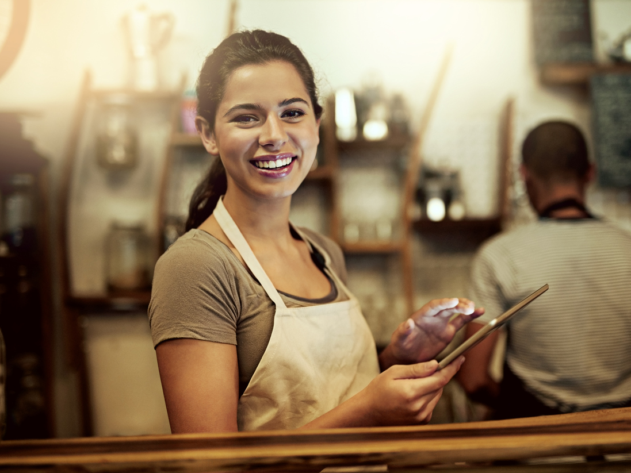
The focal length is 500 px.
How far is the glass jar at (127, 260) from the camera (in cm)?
272.9
